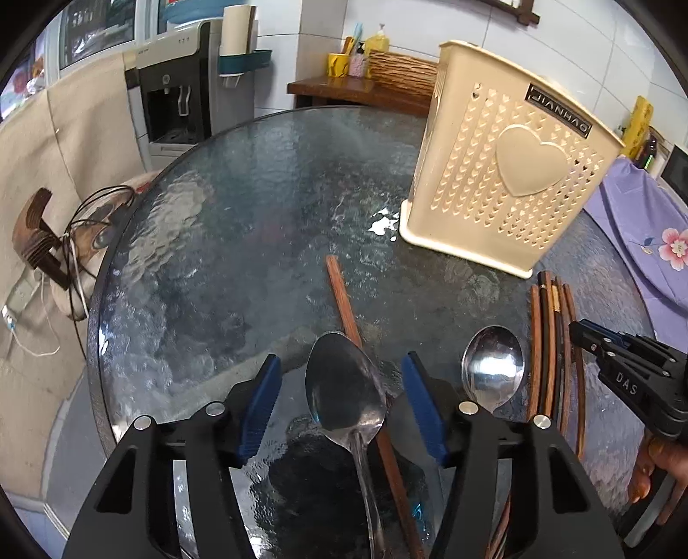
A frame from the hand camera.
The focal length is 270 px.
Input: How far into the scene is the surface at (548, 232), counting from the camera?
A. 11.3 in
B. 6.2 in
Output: B
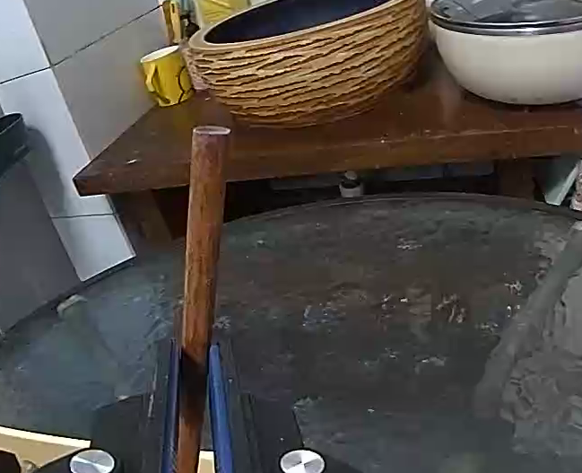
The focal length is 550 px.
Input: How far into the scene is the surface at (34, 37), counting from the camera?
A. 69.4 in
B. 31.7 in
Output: B
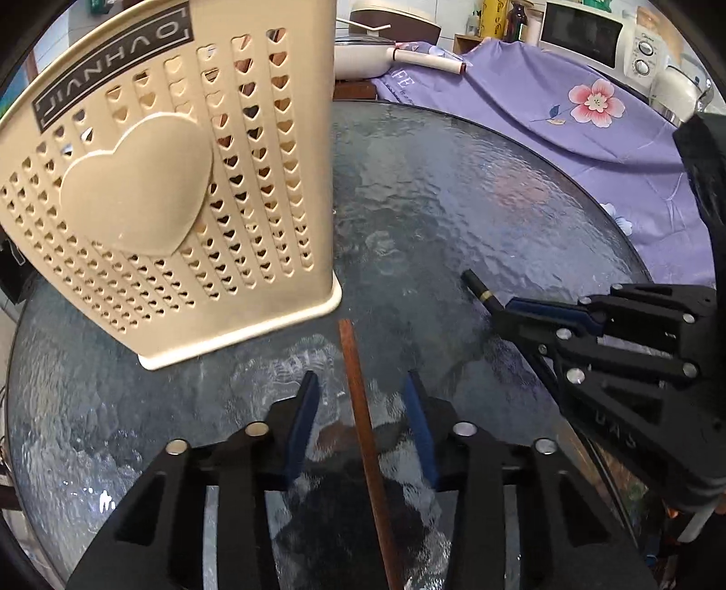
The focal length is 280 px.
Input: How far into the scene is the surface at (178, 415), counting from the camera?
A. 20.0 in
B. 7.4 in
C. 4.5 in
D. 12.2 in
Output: C
